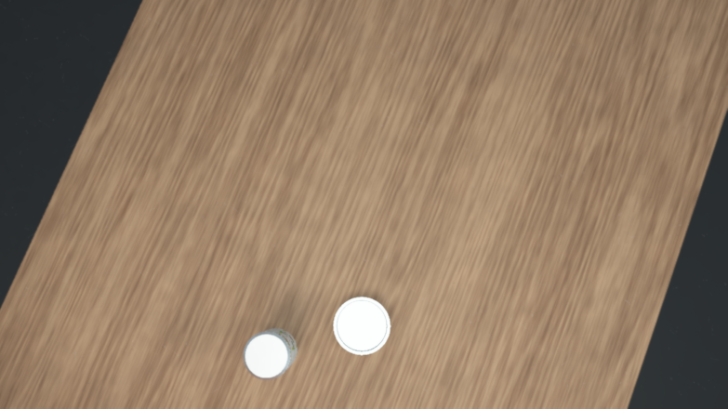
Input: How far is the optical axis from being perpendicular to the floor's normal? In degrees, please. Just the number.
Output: 83
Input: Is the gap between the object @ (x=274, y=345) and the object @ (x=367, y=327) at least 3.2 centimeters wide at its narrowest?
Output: yep
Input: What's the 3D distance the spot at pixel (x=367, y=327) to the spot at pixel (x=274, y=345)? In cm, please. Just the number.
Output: 17.7
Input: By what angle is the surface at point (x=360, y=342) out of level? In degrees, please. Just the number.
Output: 0
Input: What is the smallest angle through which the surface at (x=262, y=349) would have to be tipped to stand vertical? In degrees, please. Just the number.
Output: 90
